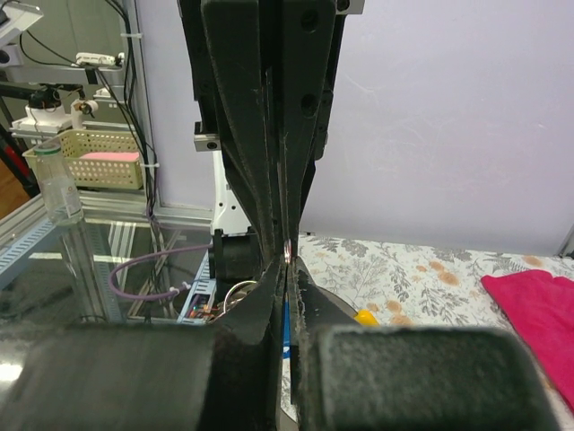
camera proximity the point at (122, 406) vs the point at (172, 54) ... the point at (122, 406)
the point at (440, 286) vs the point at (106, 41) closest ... the point at (440, 286)
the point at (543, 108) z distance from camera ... 699 mm
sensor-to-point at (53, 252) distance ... 677 mm
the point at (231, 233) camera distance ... 499 mm
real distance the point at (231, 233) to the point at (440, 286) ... 428 mm
